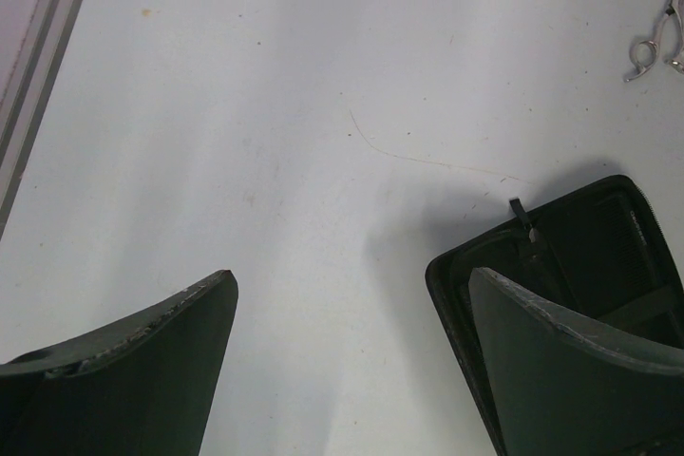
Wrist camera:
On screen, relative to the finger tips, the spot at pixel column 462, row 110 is higher.
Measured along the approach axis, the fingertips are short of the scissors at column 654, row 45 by 27.9cm.
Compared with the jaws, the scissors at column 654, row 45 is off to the right.
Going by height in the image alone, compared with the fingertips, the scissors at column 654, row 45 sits higher.
